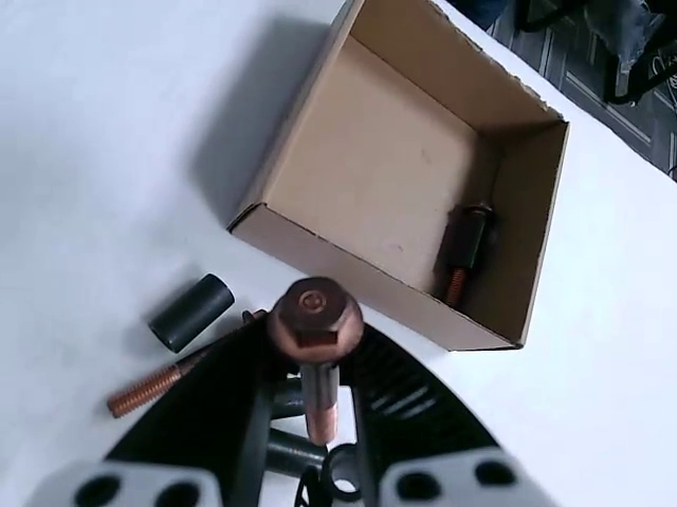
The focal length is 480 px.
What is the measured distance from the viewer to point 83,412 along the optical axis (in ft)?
0.663

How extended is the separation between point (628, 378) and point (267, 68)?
350mm

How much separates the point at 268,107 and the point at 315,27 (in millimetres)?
74

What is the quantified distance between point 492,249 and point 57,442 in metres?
0.256

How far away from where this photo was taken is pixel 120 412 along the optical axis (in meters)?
0.207

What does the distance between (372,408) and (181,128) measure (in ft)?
0.684

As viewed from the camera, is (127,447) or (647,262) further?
(647,262)

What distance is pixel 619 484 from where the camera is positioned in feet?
1.114

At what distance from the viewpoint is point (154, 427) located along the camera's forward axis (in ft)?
0.286

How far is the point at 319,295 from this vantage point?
110 mm

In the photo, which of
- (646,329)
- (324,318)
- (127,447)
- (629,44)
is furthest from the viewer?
(629,44)

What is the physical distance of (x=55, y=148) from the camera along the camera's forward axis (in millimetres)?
224

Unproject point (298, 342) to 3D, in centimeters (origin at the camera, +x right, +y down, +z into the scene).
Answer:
(-0.9, 1.9, 10.6)

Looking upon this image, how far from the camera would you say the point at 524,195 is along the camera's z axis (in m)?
0.314

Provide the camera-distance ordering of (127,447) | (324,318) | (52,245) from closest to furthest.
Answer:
(127,447), (324,318), (52,245)

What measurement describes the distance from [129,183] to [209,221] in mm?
42

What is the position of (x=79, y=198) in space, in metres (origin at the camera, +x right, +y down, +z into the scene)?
(-0.120, -0.027, 0.223)

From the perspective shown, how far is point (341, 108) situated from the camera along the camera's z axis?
31.1cm

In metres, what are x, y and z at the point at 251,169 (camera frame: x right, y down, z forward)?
(-0.049, -0.049, 0.269)

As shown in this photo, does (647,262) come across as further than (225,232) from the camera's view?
Yes

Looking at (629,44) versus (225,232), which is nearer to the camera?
(225,232)

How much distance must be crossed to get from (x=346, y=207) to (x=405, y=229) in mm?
44

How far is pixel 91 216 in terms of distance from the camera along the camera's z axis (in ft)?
0.734
